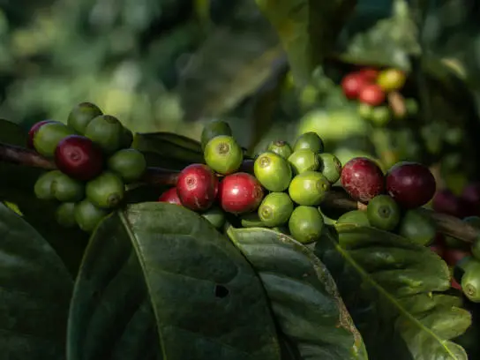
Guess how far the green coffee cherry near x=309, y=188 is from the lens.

0.378m

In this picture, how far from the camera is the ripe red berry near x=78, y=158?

0.368m

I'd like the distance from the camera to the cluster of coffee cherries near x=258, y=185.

0.385m

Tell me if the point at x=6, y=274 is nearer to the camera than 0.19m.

No

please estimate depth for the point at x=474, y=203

0.469m

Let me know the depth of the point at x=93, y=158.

0.372m

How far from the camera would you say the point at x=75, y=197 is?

0.375m

